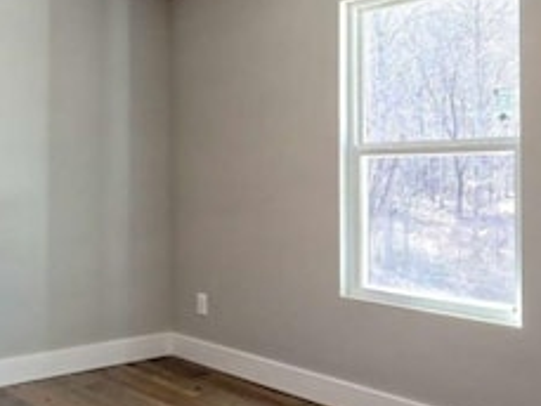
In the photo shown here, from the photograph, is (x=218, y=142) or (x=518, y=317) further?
(x=218, y=142)

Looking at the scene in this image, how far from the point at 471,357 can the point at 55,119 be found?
2.52 m

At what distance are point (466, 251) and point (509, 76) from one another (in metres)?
0.77

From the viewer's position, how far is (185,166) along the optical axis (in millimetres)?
4496

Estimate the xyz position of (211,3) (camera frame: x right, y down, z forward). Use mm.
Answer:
(-382, -1248, 4269)

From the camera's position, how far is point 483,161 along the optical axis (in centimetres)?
321

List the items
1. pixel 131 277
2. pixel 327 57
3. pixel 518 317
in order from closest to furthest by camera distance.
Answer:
pixel 518 317 → pixel 327 57 → pixel 131 277

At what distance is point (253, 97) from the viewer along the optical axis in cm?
405

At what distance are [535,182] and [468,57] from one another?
0.64 metres

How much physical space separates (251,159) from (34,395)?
5.86 ft

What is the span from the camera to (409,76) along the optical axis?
3.46 metres

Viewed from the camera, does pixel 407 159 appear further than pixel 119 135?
No

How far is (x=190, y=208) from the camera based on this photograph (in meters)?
4.48

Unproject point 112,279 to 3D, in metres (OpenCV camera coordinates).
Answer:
(-1.01, 0.48, 4.29)

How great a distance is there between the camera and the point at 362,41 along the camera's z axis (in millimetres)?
3636

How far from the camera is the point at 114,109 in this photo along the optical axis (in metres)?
4.27

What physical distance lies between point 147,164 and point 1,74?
117 cm

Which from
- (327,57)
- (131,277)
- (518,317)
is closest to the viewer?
(518,317)

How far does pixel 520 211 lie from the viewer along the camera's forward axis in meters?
3.05

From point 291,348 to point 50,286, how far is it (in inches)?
56.2

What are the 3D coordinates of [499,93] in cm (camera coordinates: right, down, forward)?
(94, -47, 315)

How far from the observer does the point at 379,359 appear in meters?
3.52

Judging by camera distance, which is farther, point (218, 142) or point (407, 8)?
point (218, 142)
